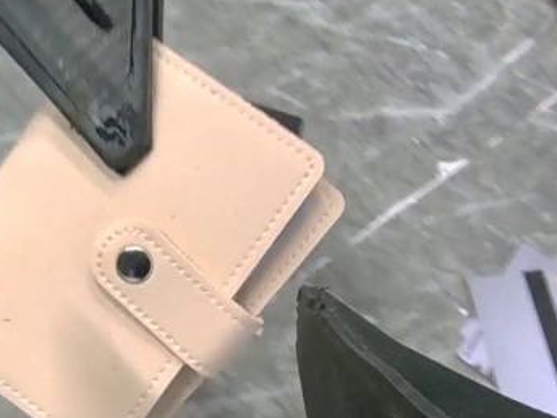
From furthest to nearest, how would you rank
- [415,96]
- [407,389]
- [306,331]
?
[415,96]
[306,331]
[407,389]

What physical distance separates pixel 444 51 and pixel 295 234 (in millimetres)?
342

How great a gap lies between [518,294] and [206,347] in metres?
0.296

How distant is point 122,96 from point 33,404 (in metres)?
0.090

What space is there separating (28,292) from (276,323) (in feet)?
0.747

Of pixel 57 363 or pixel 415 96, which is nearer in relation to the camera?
pixel 57 363

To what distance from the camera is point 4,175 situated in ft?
0.614

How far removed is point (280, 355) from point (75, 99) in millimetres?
248

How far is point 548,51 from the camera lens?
20.27 inches

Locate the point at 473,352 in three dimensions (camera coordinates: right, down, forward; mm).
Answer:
(107, 81, 418)

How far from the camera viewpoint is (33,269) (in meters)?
0.187

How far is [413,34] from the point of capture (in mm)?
498

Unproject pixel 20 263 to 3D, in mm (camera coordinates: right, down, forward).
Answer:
(-72, 15, 187)

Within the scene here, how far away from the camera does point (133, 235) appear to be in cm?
18.1

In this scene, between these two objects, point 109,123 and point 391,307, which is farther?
point 391,307

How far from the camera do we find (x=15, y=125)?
0.412m

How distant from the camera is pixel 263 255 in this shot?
0.184 meters

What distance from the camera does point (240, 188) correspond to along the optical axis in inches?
7.20

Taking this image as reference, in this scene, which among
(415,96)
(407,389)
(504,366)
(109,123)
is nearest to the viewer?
(407,389)

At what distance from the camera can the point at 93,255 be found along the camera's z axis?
182 mm

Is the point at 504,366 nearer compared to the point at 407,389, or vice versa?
the point at 407,389

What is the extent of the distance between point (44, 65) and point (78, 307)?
6.6cm

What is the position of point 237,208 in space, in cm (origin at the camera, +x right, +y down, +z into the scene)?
(-1.1, 0.0, 18.3)
